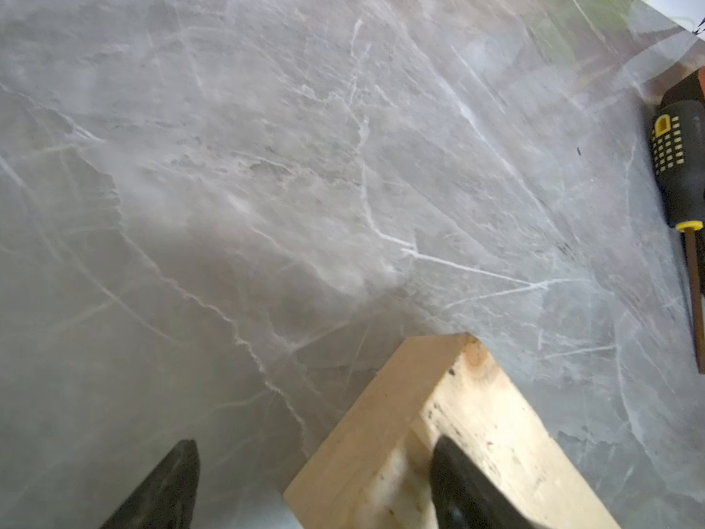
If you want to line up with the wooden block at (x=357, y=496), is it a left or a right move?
right
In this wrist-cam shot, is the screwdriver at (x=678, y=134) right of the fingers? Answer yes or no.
Yes.
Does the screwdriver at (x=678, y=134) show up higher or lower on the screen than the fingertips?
Higher.
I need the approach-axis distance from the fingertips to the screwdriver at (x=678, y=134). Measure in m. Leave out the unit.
0.205
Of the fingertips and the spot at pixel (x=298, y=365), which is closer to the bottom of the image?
The fingertips.
